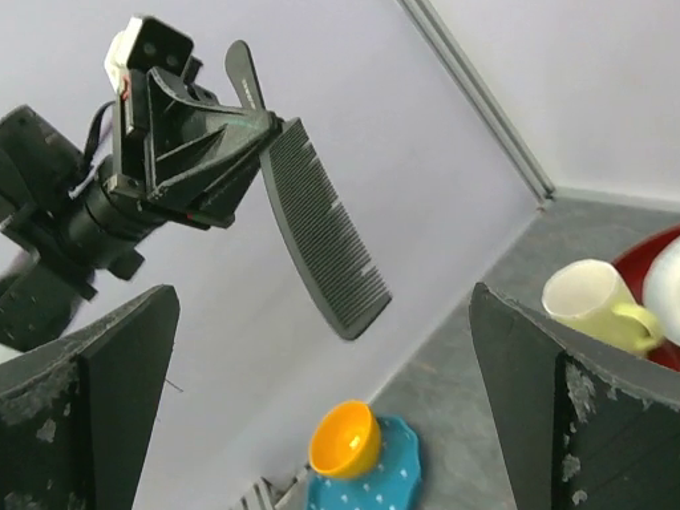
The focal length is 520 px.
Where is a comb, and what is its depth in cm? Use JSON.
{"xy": [349, 292], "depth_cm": 21.5}
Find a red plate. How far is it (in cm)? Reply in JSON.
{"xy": [635, 263], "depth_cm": 66.9}
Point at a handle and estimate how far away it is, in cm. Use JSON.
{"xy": [623, 310], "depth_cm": 52.4}
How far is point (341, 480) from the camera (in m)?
0.735
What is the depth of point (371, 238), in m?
0.881
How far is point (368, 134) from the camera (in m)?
0.850
